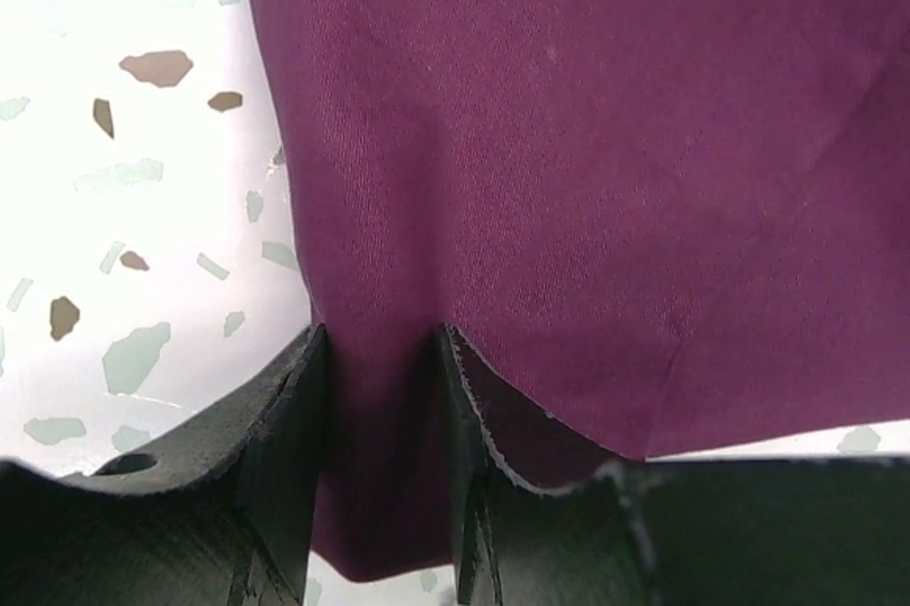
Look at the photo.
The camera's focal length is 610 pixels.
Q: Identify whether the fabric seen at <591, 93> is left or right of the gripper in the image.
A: right
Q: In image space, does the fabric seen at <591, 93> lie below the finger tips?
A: no
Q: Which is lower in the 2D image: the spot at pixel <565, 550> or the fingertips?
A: the spot at pixel <565, 550>
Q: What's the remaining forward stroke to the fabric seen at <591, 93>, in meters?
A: approx. 0.062 m
